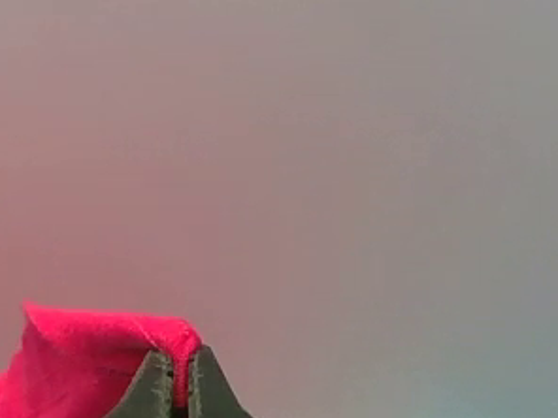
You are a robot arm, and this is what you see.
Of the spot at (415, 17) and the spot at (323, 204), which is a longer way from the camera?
spot at (323, 204)
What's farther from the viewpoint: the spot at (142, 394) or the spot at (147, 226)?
spot at (147, 226)
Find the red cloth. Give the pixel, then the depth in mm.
(80, 354), 154 mm
